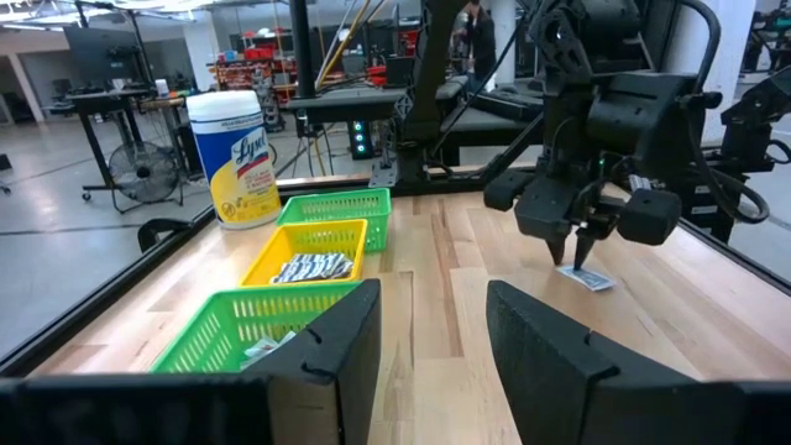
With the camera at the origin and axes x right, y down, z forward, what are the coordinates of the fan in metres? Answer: (-2.212, -0.481, 3.440)
